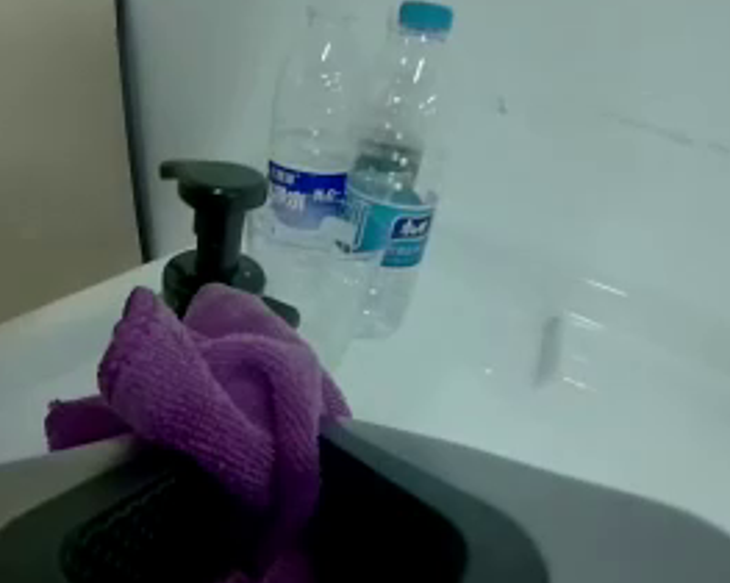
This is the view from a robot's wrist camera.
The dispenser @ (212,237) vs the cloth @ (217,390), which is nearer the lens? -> The cloth, I think.
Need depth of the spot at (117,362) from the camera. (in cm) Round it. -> 8 cm.
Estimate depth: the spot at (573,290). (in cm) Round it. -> Around 38 cm.
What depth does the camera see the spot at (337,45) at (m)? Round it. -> Around 0.24 m.
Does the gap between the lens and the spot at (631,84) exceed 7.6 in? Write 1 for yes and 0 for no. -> 1
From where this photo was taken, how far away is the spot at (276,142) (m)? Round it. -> 0.28 m from the camera.
